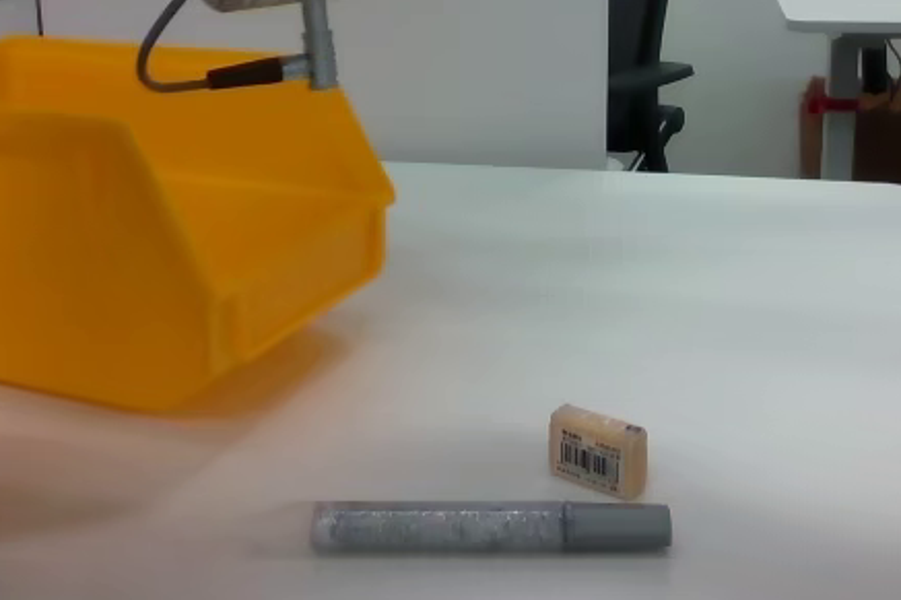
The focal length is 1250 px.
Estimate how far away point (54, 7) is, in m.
0.891
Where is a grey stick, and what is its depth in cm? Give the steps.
Position in the image: (491, 526)
Edges: (310, 528), (671, 528)
Apparent size = 671 - 310 = 361 px
Real size ~ 11.0 cm
Distance = focal length * real size / apparent size = 1250 * 11.0 / 361 = 38.1 cm
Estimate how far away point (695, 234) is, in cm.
69.0
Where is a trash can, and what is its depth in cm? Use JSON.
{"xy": [112, 217], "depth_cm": 45.5}
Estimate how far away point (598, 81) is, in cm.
84.6
